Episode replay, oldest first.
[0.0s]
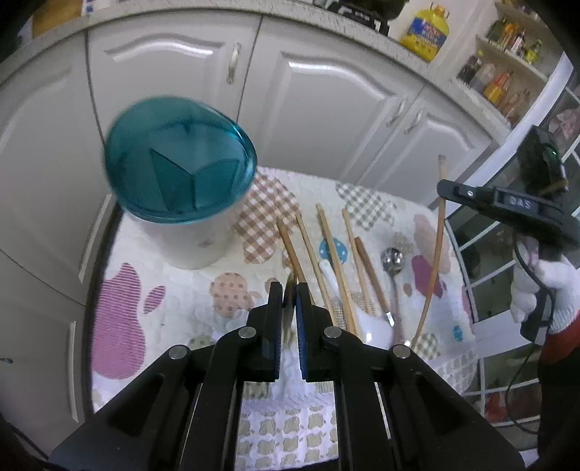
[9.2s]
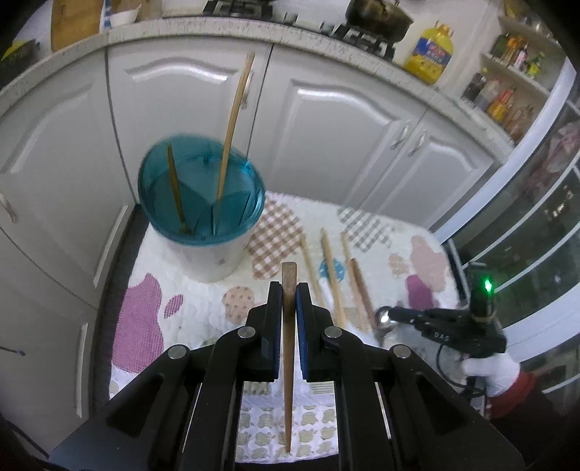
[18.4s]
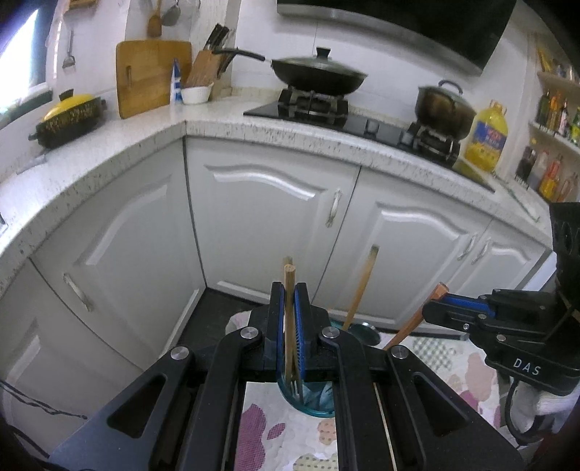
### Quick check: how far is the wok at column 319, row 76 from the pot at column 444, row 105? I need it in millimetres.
400 mm

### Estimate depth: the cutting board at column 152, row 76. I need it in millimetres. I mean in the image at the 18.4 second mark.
522 mm

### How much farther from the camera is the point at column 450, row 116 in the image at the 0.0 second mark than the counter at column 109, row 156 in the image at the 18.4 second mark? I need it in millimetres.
209 mm

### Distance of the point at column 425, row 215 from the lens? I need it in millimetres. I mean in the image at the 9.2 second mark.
872 mm

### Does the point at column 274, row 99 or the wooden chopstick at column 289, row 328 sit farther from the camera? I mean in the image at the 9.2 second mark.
the point at column 274, row 99

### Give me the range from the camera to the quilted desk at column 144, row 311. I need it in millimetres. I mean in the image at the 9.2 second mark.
223 mm

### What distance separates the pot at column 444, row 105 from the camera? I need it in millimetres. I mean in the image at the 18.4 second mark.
471 mm

